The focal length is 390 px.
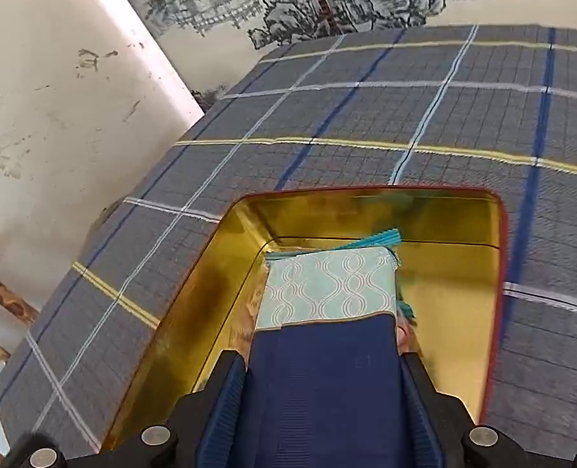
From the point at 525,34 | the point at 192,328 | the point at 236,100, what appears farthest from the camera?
the point at 236,100

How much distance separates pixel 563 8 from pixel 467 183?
452 millimetres

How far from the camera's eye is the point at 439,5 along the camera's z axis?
53.4cm

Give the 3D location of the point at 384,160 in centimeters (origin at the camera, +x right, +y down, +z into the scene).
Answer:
(7.8, -6.0, 30.8)

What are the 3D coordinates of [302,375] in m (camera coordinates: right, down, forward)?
(0.004, 0.042, 0.111)

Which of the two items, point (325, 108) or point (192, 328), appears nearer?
point (192, 328)

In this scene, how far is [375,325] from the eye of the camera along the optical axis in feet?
0.395

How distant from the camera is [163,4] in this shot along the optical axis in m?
0.780

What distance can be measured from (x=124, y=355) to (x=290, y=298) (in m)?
0.217

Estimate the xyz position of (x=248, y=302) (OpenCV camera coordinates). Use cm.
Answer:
(-2.5, 4.3, 23.9)

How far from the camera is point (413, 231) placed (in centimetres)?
23.0

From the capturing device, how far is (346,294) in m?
0.135

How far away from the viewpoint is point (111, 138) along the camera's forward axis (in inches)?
37.75

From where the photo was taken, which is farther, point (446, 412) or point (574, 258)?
point (574, 258)

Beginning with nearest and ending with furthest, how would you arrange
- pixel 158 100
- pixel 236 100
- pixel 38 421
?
1. pixel 38 421
2. pixel 236 100
3. pixel 158 100

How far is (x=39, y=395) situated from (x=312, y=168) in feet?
1.142

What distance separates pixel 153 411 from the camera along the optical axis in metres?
0.208

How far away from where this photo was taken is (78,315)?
362 mm

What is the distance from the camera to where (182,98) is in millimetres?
1056

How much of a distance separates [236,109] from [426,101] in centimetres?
27.1

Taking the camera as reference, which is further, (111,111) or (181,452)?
(111,111)

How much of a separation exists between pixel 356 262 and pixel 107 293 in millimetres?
303

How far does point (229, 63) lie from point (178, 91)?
242 mm
